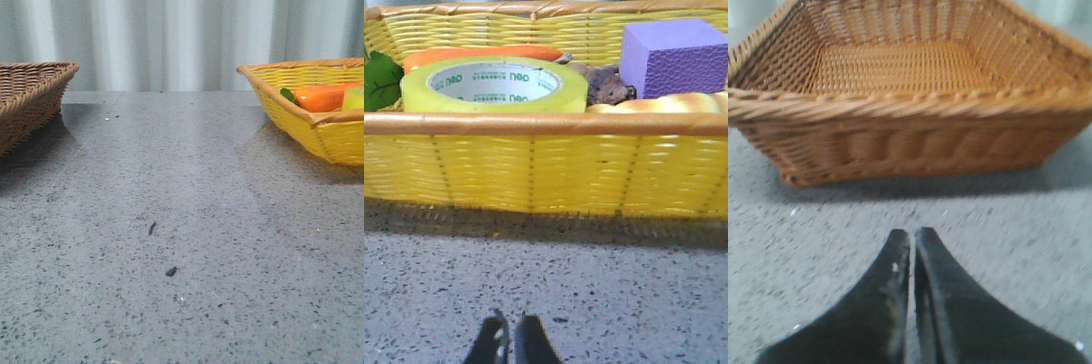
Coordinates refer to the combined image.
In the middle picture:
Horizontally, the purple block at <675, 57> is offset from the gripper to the right.
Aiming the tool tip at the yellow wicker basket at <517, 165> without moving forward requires 0.2in right and 0.7in up.
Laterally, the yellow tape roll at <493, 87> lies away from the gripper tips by 0.3in left.
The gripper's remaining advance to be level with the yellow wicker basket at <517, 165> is 4.6in.
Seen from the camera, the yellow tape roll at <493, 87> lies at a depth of 12.6in.
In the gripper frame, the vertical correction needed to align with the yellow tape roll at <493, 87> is 1.7in up.
